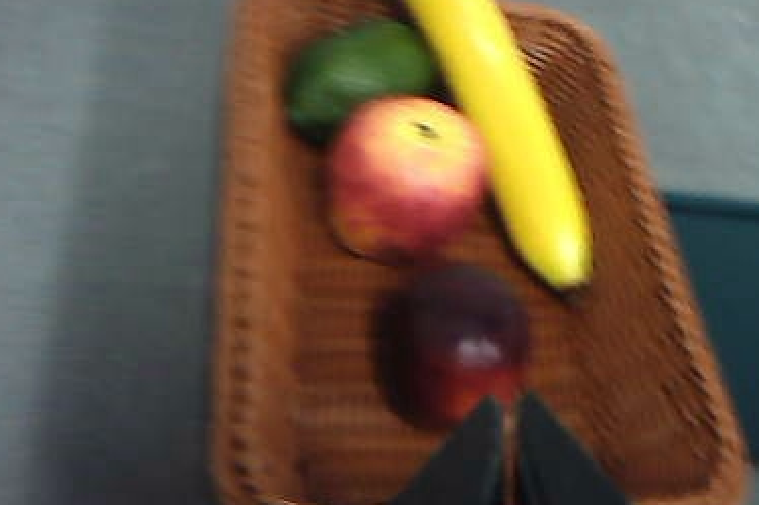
- the plum axial distance ahead of gripper: 19.8 centimeters
- TCP to the green fruit at <358, 74> along tool axis: 31.4 centimeters
- TCP proximity winner the banana vs the red-orange fruit at <402, 175>: The red-orange fruit
- the green fruit at <358, 74> left-right relation to gripper: Left
- the plum left/right of gripper: Left
